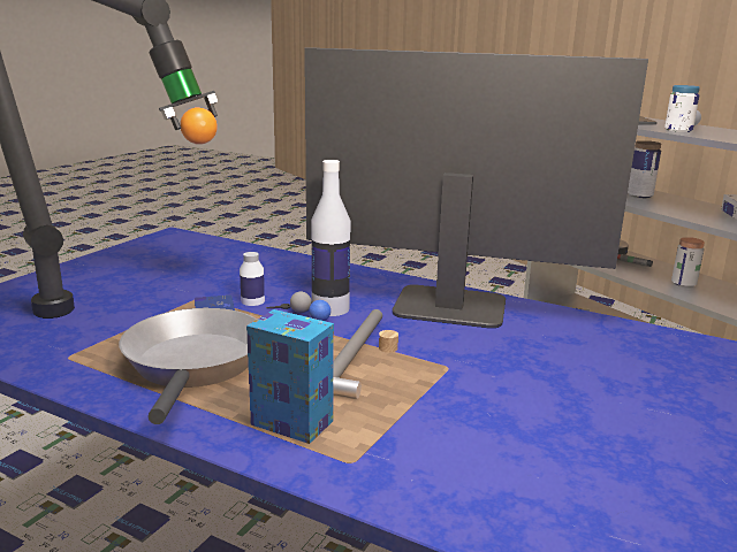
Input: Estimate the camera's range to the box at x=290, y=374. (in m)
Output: About 0.92 m.
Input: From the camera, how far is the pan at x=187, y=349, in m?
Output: Roughly 1.19 m from the viewpoint.
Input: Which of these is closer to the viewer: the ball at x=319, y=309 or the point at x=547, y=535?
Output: That's the point at x=547, y=535.
